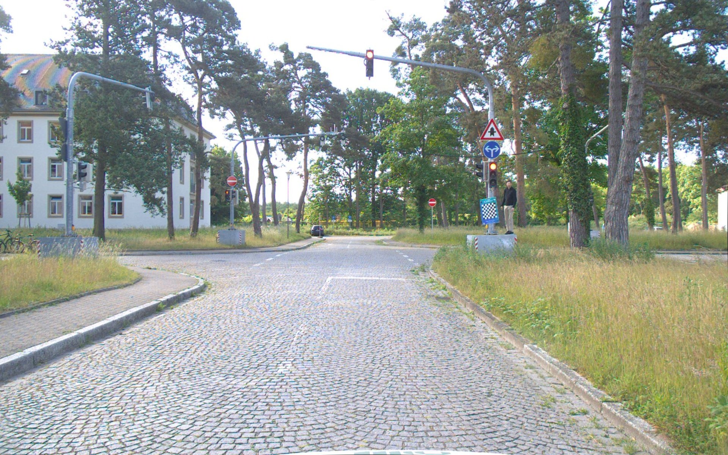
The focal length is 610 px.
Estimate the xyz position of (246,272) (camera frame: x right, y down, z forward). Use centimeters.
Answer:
(-415, 153, 2051)

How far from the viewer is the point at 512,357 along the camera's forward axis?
7731mm

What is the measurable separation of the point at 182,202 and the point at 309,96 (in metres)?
17.6

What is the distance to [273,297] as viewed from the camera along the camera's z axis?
1308 cm

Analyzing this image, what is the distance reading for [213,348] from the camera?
24.9 feet

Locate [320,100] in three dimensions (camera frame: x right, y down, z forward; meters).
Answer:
(-5.52, -13.18, 68.57)

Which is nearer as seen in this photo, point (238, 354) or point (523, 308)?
point (238, 354)

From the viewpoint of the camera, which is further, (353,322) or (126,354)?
(353,322)

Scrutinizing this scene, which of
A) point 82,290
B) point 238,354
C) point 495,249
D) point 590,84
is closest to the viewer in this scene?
point 238,354

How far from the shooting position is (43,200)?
2386 inches

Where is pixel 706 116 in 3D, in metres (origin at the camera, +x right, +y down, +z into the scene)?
(13.31, -4.04, 24.25)

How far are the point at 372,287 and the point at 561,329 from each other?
7.59 meters

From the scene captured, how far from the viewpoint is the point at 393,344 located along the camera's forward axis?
798 centimetres

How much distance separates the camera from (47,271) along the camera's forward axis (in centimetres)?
1432

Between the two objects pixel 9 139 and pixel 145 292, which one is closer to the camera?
pixel 145 292

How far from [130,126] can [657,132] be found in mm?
64101

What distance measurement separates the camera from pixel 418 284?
1629 cm

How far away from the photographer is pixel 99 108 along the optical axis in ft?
110

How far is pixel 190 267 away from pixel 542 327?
17.5 metres

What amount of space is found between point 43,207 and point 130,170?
112ft

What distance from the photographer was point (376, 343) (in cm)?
796

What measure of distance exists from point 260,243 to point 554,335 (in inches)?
1340

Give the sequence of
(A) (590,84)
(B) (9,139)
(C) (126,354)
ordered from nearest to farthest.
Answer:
1. (C) (126,354)
2. (A) (590,84)
3. (B) (9,139)
